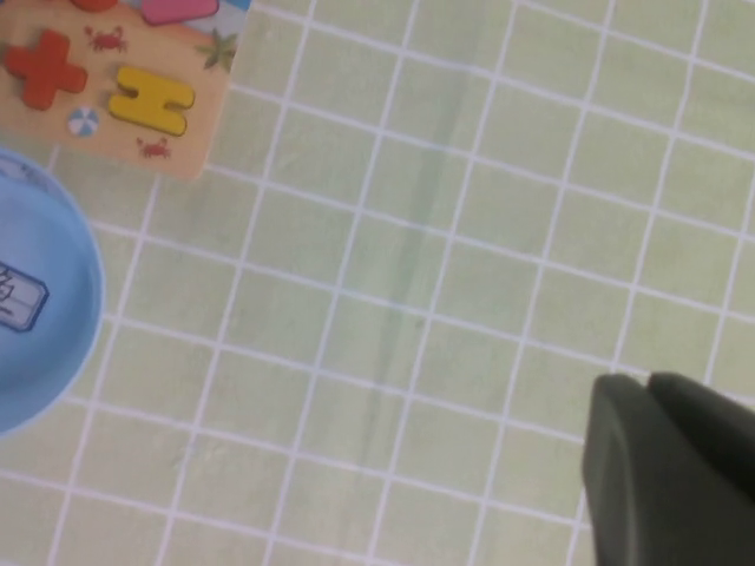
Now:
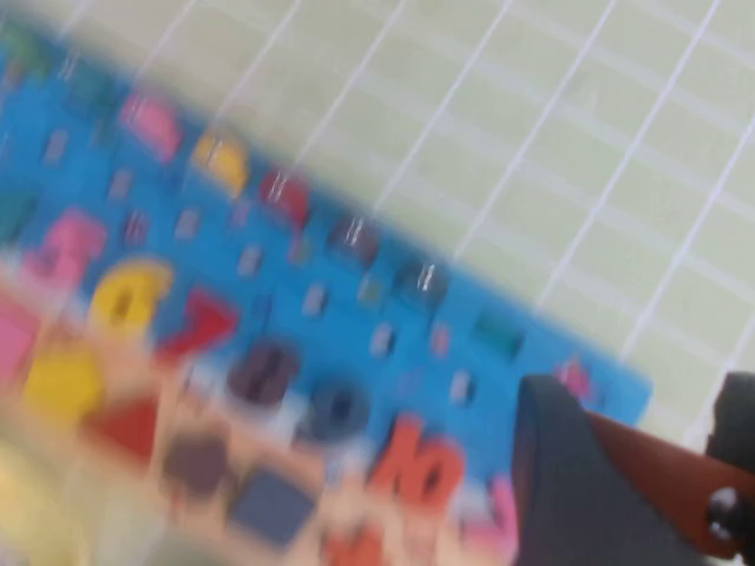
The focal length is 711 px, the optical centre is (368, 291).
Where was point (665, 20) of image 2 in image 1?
out of view
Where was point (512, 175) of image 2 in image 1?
out of view
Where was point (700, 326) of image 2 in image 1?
out of view
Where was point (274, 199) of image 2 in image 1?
out of view
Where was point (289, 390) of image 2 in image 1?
out of view
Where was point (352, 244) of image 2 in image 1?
out of view
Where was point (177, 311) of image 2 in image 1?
out of view
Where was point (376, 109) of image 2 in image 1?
out of view
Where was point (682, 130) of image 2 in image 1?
out of view
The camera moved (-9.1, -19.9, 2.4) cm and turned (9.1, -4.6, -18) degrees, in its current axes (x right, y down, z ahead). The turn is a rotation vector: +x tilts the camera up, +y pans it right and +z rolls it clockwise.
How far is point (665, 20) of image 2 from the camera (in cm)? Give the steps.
Match in image 1: out of view, so can't triangulate
Depth ≈ 39.2 cm
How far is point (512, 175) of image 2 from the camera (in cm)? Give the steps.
Match in image 1: out of view, so can't triangulate
Depth ≈ 37.3 cm
